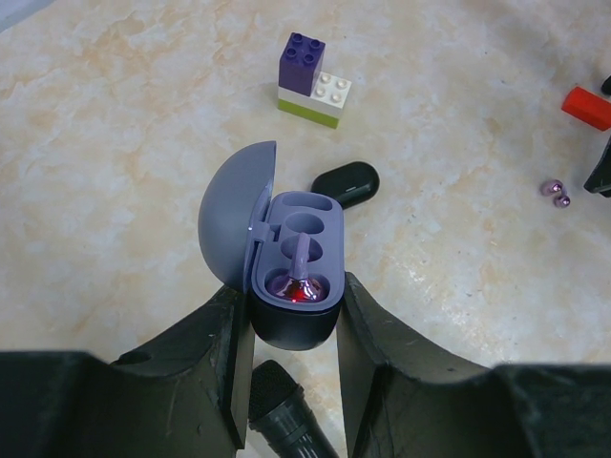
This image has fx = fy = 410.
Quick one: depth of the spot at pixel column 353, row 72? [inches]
Its depth is about 17.5 in.

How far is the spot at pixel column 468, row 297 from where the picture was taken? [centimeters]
Its depth is about 38.3 cm.

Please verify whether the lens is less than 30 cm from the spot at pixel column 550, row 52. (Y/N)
N

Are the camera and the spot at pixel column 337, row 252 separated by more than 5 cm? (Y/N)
Y

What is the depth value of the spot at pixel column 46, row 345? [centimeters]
It's 34.4 cm away.

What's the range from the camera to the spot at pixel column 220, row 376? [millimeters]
That's 86 mm.

